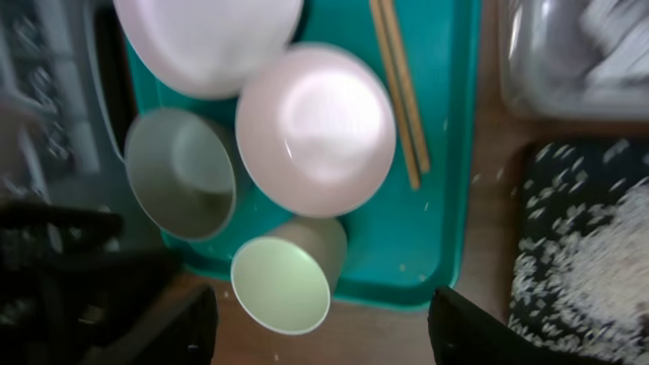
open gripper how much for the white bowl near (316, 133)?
Around 12.0 centimeters, I'd say.
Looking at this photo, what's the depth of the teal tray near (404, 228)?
The depth is 27.8 centimeters.
